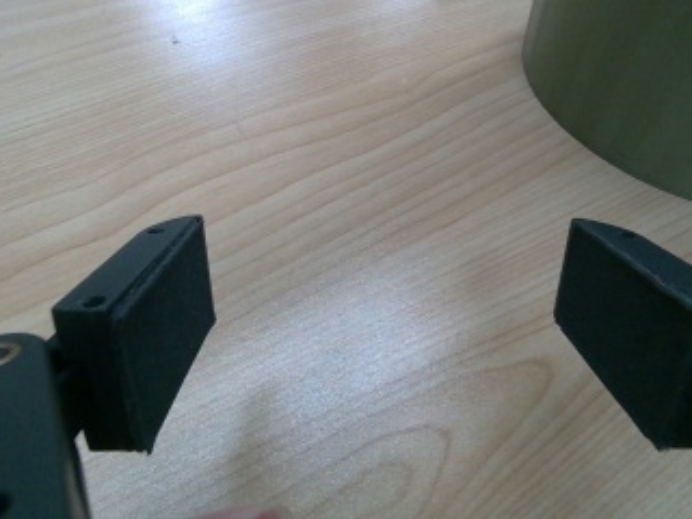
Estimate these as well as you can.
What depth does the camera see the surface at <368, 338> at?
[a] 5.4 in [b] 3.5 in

a

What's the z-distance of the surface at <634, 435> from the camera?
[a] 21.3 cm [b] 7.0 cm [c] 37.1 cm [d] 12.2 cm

d

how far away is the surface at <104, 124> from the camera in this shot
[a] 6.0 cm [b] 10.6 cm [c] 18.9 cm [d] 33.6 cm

c

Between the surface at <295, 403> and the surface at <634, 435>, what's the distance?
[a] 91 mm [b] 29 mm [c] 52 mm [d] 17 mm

a

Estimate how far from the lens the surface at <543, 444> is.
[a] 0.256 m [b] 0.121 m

b

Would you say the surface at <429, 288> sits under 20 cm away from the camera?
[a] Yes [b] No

a

